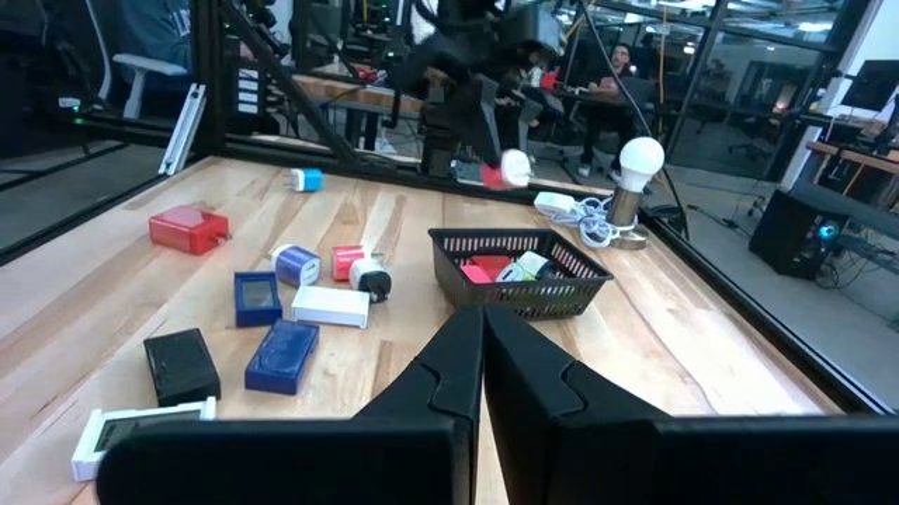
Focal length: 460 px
[request] With 12 o'clock as straight ahead, which is closer to the direction of the red charger block @ (188,230) for a viewer at the camera looking where it looks: 3 o'clock or 9 o'clock?
[reply] 9 o'clock
[request] If the red charger block @ (188,230) and the blue block @ (273,372) were slid sideways until both sat on one line of sight from the camera, which would be hidden behind the other, the blue block @ (273,372) or the red charger block @ (188,230)?
[reply] The red charger block
[request] If they were matching objects, which would take up fewer pixels in this wrist-camera shot, the red charger block @ (188,230) or the blue block @ (273,372)?
[reply] The red charger block
